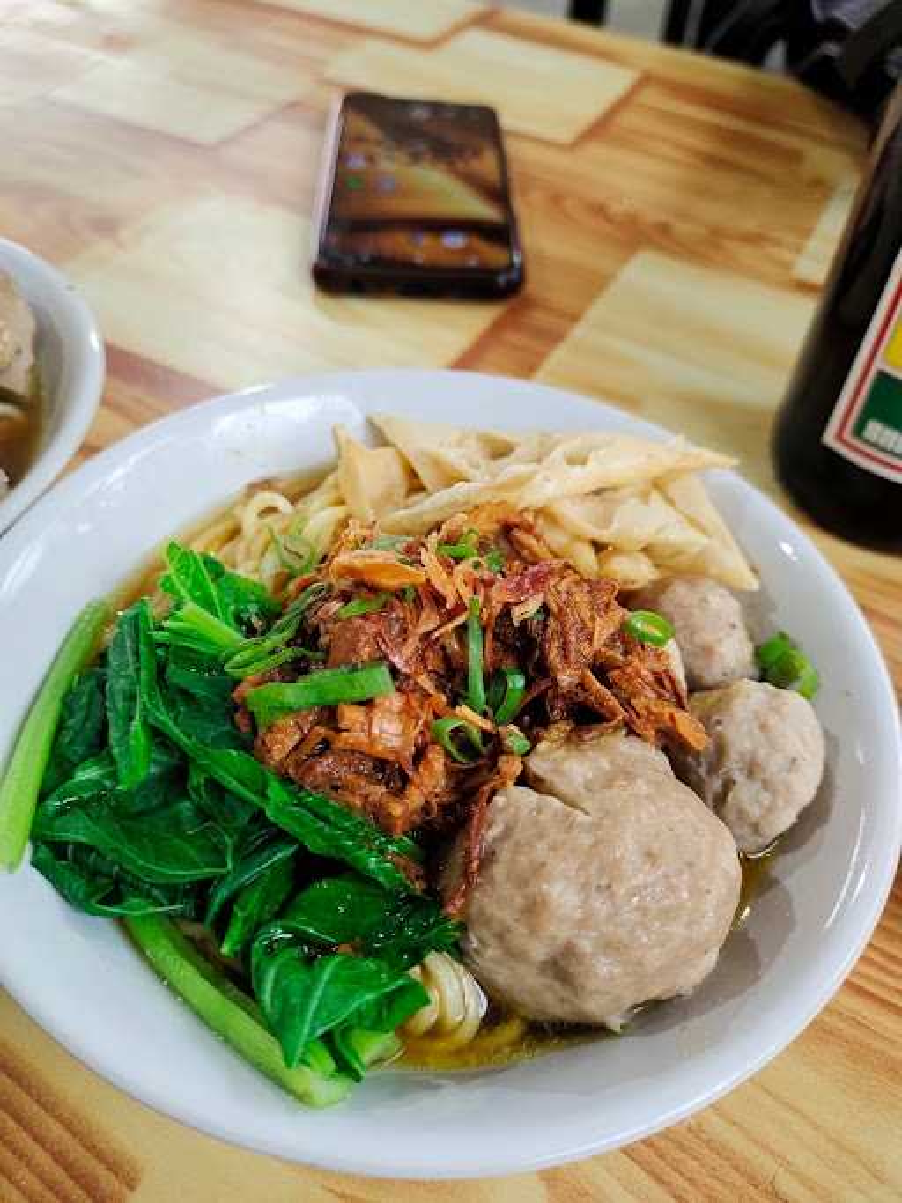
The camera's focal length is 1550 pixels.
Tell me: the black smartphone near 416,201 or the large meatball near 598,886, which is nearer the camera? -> The large meatball
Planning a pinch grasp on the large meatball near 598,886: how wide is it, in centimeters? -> Around 6.5 centimeters
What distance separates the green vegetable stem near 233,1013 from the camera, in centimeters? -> Around 34.2 centimeters
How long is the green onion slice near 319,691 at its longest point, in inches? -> Around 1.4 inches
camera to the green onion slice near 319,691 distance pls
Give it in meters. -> Around 0.367 meters
